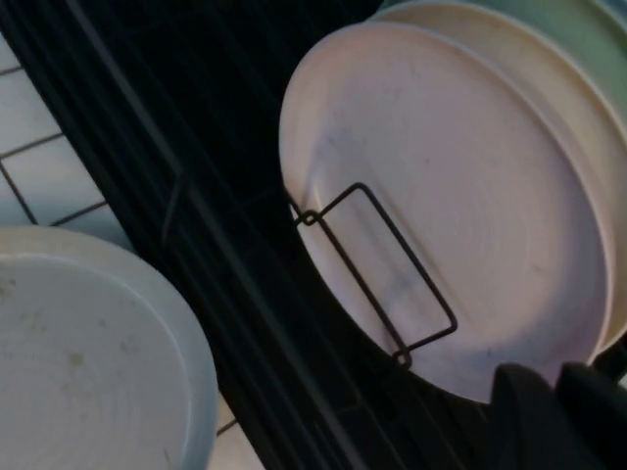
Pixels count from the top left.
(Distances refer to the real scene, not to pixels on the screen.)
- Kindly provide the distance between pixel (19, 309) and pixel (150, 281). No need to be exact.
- approx. 3 in
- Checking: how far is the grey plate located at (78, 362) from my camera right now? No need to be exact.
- approx. 14 in
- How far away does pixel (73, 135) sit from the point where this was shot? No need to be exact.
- approx. 15 in
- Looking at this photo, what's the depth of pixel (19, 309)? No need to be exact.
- approx. 14 in
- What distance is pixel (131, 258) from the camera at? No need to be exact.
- approx. 14 in
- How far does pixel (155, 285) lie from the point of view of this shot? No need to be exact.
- approx. 14 in
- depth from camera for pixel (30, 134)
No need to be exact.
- approx. 15 in
